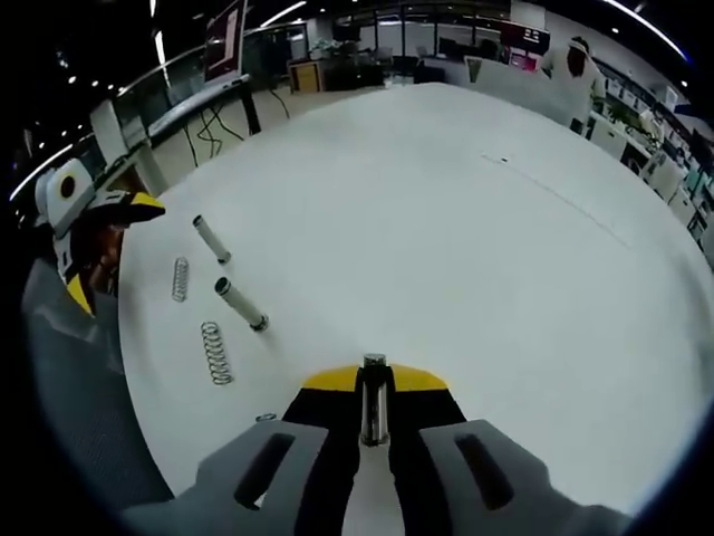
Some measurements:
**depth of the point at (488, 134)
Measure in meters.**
0.391 m or so.

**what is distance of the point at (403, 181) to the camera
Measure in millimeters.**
Estimated at 280 mm.

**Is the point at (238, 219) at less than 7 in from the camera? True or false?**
False

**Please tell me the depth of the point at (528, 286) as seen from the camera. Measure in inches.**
About 6.9 in from the camera.

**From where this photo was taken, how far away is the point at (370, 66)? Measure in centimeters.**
Roughly 329.1 cm.

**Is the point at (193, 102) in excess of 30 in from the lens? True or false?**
False

